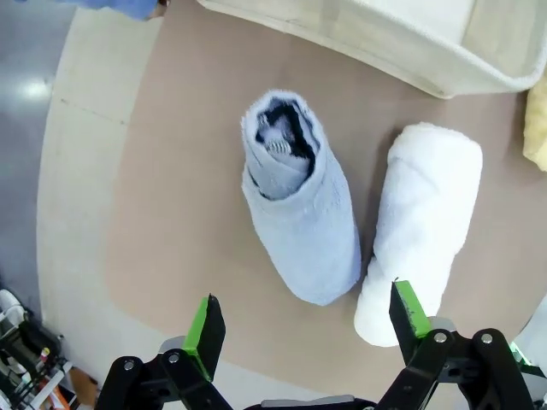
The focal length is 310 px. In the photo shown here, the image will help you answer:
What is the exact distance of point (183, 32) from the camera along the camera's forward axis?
0.272 metres

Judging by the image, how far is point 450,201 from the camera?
21.6 cm

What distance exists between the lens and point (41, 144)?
1.308 metres

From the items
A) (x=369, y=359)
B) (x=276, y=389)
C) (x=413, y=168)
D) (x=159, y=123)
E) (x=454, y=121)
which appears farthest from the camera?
(x=276, y=389)

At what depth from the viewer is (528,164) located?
0.873 feet

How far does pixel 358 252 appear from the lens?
289 mm

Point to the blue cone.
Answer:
(298, 213)

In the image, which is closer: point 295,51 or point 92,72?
point 295,51

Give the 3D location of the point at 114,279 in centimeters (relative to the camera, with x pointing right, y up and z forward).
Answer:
(-21.9, -9.8, 38.3)

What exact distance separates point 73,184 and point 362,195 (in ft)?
4.964

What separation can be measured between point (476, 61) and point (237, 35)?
221 millimetres

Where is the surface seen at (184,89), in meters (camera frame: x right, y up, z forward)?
(-0.091, 0.123, 0.293)

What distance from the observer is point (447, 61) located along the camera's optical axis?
15.6 cm

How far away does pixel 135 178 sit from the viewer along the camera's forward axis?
0.330 m

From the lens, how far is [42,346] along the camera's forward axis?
1.648 meters

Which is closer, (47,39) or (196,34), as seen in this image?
(196,34)

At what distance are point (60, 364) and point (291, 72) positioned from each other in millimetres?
2604

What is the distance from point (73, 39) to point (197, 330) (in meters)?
1.620
